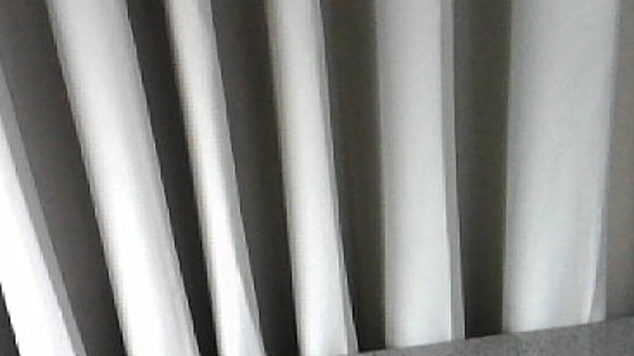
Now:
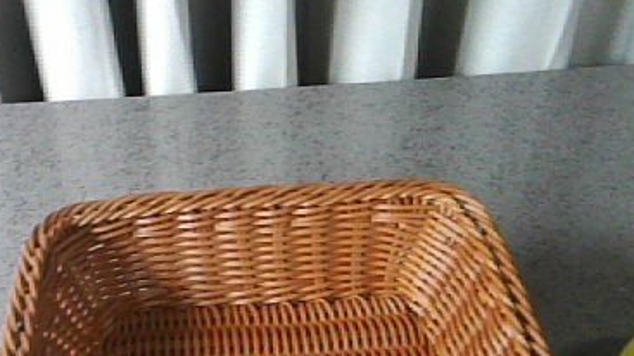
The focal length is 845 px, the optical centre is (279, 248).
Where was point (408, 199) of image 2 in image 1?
out of view
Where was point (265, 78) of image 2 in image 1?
[328, 347]
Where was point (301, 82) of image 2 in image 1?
[361, 347]
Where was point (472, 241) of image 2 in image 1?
out of view
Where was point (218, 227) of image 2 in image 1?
out of view
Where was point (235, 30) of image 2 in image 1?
[301, 308]
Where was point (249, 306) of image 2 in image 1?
out of view
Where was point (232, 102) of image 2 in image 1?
out of view
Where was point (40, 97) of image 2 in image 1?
out of view
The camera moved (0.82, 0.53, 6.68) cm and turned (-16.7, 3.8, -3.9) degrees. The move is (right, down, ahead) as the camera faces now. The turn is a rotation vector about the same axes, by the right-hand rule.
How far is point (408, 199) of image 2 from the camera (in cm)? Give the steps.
Match in image 1: out of view, so can't triangulate
Estimated depth ~ 46.2 cm
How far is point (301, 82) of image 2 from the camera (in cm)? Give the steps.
Match in image 1: (361, 347)
Lens distortion: small
With the camera's turn undone = (361, 347) rotated by (16.7, -3.8, 3.9) degrees = (306, 102)
Shift in y = 102 - 82 = 20 px
Pixels from centre = 102 - 248 = -146 px
Depth = (focal length * move down - pixels from centre * move ahead) / shift = (845 * 0.53 - (-146) * 6.68) / 20 = (447.85 - (-975.28)) / 20 = 1423.13 / 20 = 71.2 cm
